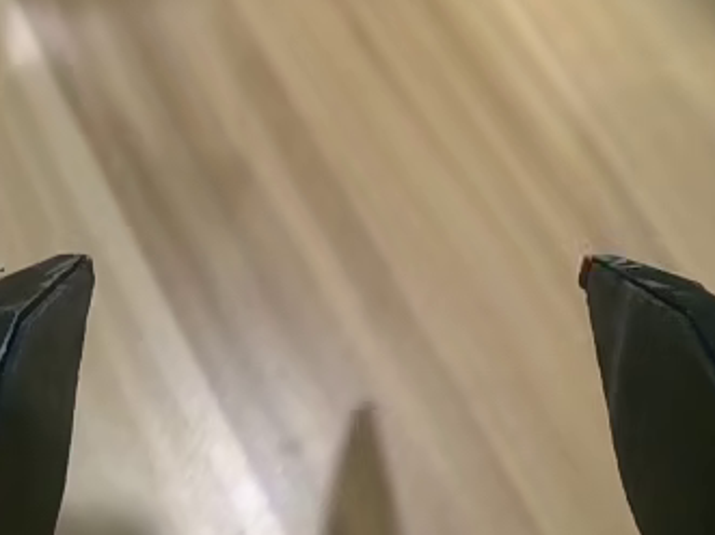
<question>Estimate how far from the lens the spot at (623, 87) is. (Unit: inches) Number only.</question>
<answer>10.4</answer>
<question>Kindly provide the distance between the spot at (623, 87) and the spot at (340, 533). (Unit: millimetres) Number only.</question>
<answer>156</answer>
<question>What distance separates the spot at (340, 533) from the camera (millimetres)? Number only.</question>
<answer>199</answer>
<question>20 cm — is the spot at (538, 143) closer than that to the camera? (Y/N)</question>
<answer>N</answer>
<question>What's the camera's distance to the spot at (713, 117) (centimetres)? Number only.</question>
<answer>26.6</answer>
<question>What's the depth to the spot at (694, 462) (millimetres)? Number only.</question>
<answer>97</answer>
